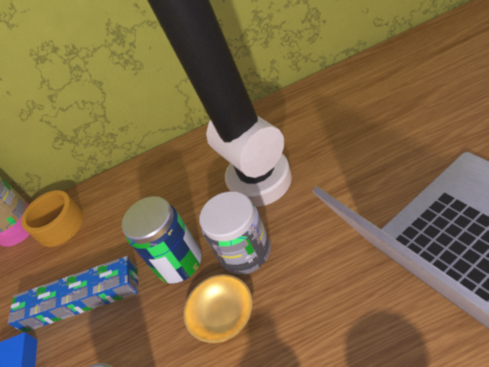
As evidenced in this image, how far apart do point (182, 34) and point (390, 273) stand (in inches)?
15.70

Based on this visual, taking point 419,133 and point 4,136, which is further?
point 4,136

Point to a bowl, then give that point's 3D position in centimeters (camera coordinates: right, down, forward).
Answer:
(218, 309), at (-3.7, 17.5, 59.5)

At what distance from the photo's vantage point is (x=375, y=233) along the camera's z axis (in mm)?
395

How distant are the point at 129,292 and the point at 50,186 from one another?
0.344 metres

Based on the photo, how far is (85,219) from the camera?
2.601 feet

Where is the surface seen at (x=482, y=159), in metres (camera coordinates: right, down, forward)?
(0.351, -0.035, 0.630)

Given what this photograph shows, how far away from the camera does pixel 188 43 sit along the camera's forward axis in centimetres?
49.5

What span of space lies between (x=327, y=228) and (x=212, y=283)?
0.613 ft

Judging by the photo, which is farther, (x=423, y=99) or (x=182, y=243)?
(x=423, y=99)

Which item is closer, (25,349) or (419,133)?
(25,349)

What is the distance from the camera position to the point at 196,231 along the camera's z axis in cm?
70.3

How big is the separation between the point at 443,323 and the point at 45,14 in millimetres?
707

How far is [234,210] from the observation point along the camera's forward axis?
1.882ft

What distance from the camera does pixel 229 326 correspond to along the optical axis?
0.574 meters

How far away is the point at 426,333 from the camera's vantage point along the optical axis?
50.6 centimetres

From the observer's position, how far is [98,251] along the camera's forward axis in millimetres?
732

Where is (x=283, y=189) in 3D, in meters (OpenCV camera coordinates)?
(0.062, 0.009, 0.691)
